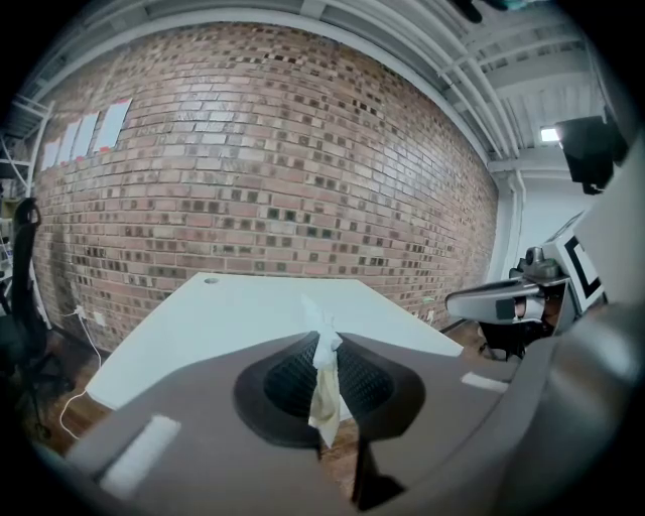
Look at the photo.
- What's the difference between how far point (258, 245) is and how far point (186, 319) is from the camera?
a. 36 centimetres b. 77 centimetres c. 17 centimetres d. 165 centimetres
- a
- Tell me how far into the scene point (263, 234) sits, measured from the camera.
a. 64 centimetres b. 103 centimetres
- a
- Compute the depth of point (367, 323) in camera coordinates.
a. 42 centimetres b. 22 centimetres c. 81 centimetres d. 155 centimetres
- a
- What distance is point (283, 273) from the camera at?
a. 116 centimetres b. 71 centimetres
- b
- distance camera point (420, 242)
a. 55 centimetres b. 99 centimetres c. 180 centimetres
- b
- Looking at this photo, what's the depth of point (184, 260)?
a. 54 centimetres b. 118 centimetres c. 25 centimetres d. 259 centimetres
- a
